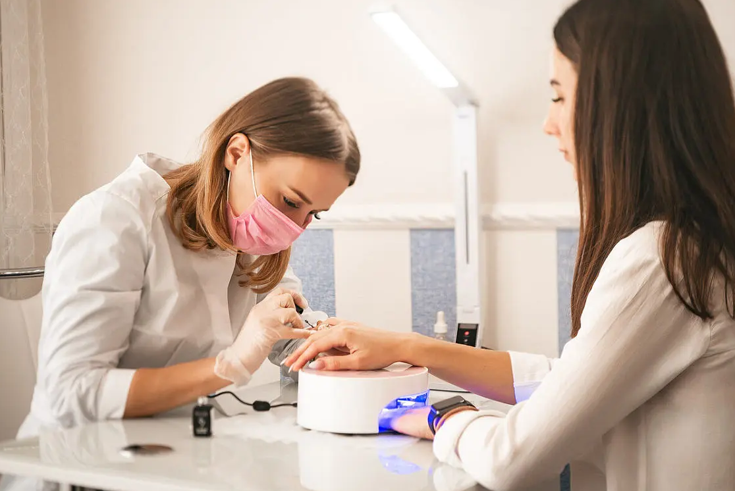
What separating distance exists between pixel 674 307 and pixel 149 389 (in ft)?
2.57

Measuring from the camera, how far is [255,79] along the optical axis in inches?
103

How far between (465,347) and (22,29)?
1943 mm

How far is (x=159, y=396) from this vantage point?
4.26 ft

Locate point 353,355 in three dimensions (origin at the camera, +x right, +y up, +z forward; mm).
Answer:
(-23, -175, 1315)

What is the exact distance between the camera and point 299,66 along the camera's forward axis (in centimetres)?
254

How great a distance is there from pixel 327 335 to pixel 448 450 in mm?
339

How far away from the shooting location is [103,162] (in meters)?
2.91

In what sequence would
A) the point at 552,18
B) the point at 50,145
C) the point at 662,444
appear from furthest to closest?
the point at 50,145, the point at 552,18, the point at 662,444

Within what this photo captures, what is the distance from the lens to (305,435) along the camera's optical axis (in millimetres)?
1219

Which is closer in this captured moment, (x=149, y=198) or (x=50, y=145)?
(x=149, y=198)

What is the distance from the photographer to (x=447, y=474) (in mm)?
1035

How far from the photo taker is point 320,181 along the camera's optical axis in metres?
1.44

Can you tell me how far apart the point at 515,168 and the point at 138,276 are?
1.24 meters

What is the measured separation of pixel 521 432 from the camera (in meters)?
1.02

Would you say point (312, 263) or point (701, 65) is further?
point (312, 263)

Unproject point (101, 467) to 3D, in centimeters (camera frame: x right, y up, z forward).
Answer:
(-33, -28, 103)

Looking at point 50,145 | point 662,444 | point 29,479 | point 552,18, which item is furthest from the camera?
point 50,145

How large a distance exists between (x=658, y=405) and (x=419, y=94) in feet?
4.86

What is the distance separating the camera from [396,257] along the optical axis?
245cm

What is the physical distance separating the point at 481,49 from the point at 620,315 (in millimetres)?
1436

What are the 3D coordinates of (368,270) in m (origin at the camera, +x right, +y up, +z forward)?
(0.00, -0.08, 2.49)

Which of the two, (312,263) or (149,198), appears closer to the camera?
(149,198)
